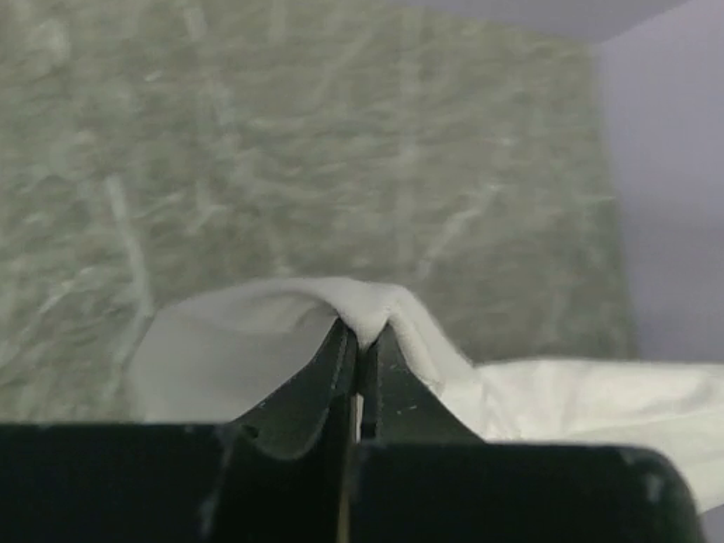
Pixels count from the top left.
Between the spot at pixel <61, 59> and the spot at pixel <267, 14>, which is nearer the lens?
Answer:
the spot at pixel <61, 59>
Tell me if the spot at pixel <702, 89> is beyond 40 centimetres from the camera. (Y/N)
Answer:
Y
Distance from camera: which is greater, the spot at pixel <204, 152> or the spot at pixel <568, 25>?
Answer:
the spot at pixel <568, 25>
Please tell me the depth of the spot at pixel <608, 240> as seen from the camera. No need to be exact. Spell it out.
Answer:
seventy-four centimetres
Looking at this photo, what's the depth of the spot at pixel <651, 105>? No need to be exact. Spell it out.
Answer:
seventy-three centimetres
